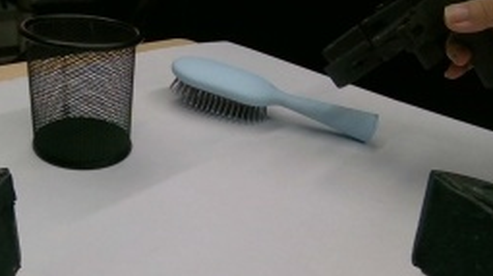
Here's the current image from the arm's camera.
### Which half of a non-mirrored copy of this photo contains the cup, left or right?
left

### Nudging the cup so it sits further from the image's vertical centre line means moving it which way, left or right?
left

